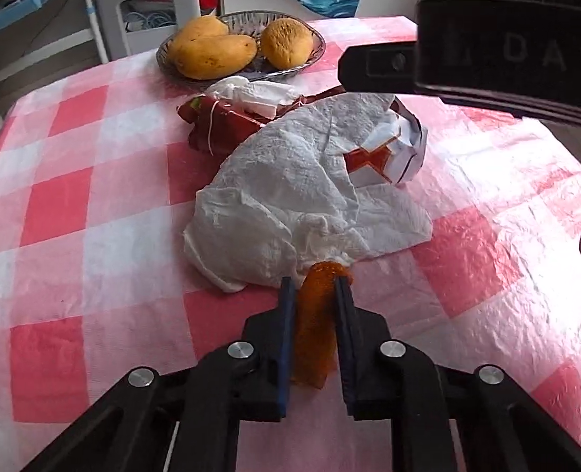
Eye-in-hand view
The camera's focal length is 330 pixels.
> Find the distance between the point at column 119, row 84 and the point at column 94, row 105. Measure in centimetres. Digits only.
3.3
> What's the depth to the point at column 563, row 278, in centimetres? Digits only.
13.8
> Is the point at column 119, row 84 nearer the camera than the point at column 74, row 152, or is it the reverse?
point at column 74, row 152
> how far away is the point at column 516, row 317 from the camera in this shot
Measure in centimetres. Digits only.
13.1
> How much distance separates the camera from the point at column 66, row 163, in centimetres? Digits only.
19.3
